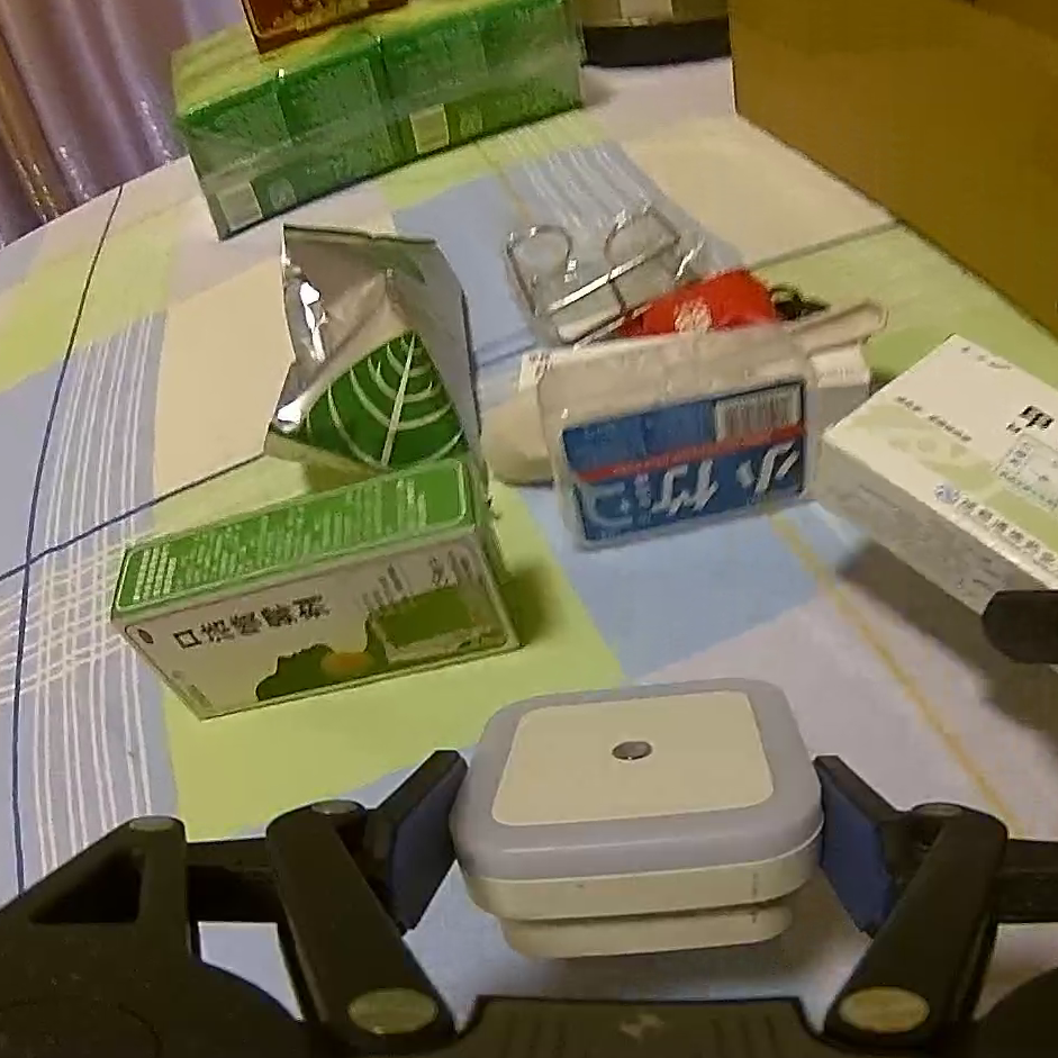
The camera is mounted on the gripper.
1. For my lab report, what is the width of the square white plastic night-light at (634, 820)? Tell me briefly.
Somewhere near 55 mm.
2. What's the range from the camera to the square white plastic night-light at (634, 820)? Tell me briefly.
Looks like 118 mm.
